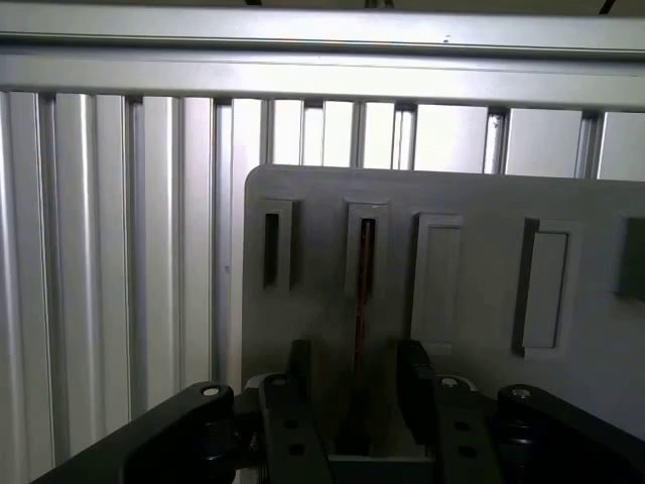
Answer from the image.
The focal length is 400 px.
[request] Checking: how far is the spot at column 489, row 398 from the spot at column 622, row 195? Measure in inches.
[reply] 4.4 in
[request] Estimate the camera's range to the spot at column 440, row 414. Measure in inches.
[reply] 3.6 in
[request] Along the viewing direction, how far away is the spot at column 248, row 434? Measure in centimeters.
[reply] 10.5 cm
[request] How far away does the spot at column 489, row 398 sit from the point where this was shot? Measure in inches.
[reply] 4.4 in
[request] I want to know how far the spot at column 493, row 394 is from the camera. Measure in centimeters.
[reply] 17.4 cm
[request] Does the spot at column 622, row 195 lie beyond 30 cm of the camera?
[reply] no
